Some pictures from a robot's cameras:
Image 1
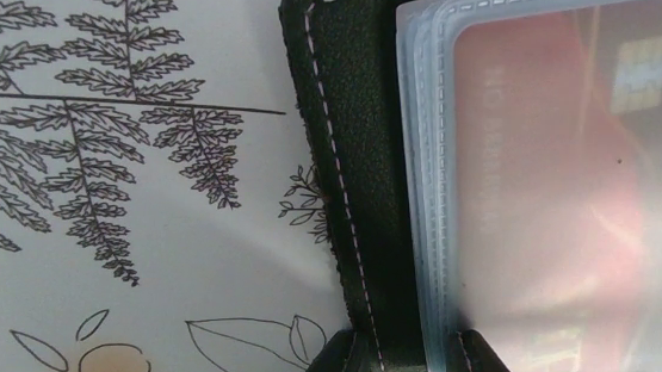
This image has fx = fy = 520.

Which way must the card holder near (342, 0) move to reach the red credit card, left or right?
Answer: right
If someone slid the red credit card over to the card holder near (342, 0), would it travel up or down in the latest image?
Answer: up
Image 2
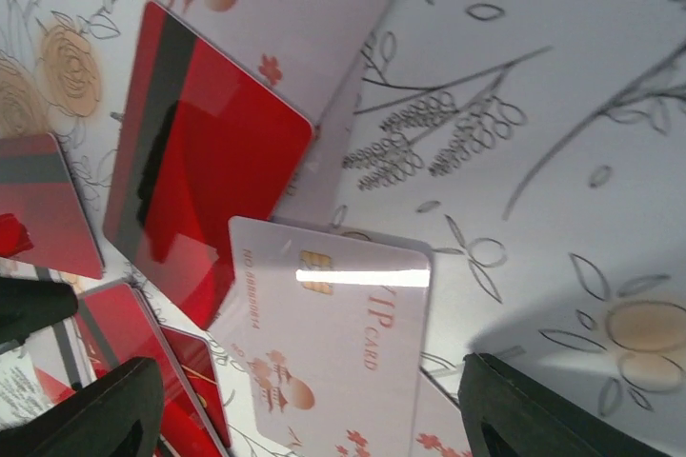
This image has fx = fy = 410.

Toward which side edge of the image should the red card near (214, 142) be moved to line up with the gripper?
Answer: right
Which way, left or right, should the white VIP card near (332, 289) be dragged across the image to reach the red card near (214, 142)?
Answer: left
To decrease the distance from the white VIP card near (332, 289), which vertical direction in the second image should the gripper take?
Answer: up
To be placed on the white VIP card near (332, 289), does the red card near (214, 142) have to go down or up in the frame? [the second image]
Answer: down
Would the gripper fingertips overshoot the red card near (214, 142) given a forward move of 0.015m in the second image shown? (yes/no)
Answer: No.
